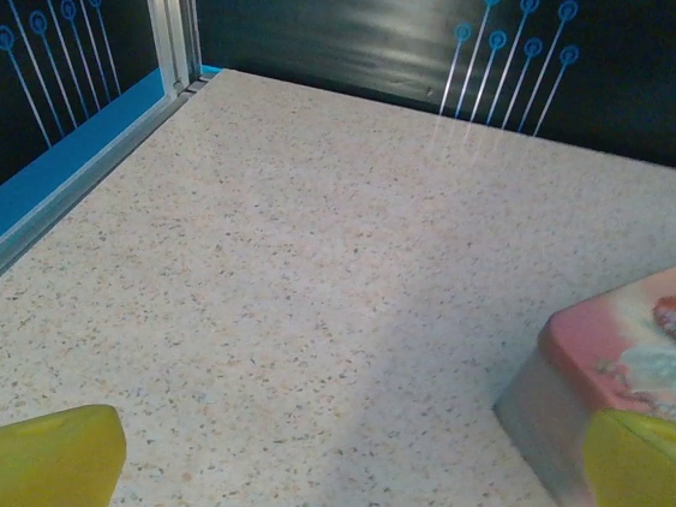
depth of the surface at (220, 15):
549 mm
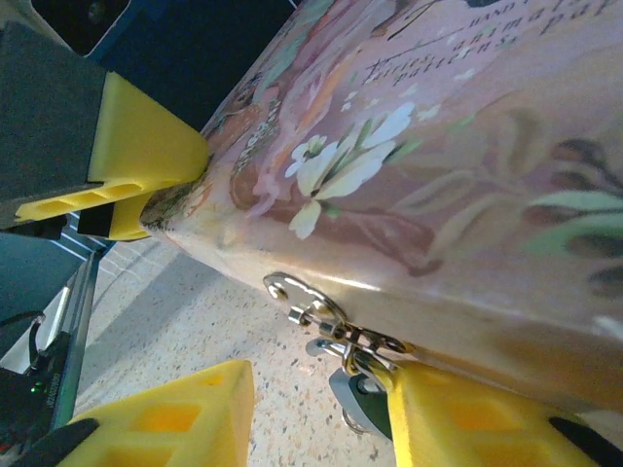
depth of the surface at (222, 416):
68 mm
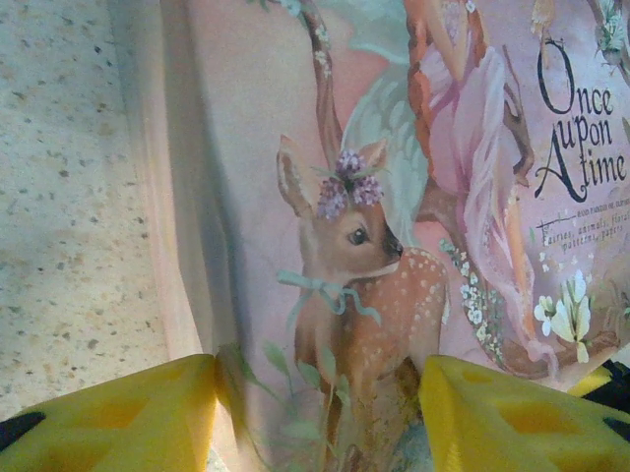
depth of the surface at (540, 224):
131 mm
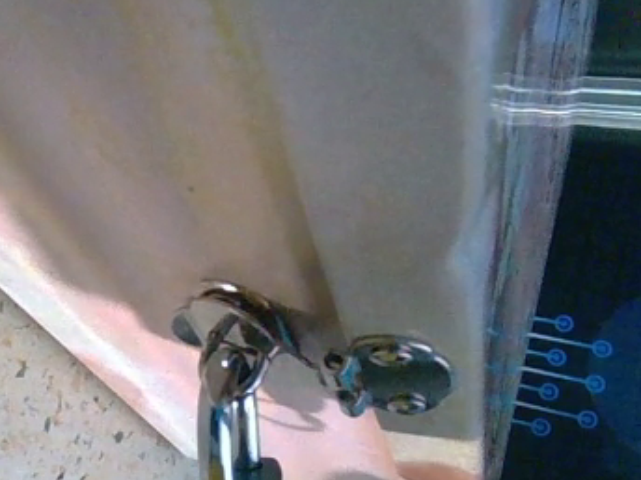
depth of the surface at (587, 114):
855 mm
